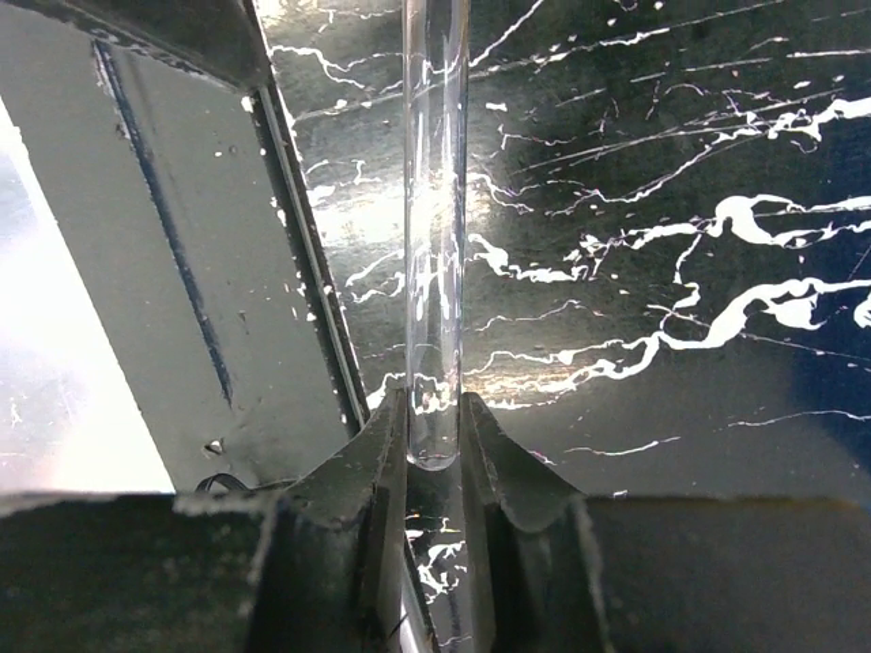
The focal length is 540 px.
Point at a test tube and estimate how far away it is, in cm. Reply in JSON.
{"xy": [433, 23], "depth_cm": 11.5}
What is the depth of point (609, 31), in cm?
20.2
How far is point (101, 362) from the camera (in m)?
0.29
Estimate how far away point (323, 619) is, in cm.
5.0
